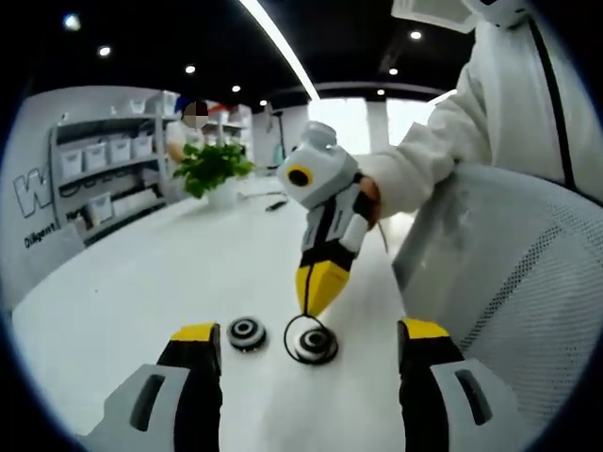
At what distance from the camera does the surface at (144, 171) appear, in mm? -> Approximately 2047 millimetres
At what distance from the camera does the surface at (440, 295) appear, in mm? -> Approximately 218 millimetres
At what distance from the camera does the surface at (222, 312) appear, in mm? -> Approximately 237 millimetres
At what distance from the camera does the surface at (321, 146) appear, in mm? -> Approximately 195 millimetres
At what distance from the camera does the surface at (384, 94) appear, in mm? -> Approximately 4163 millimetres
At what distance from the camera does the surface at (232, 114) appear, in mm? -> Approximately 3635 millimetres
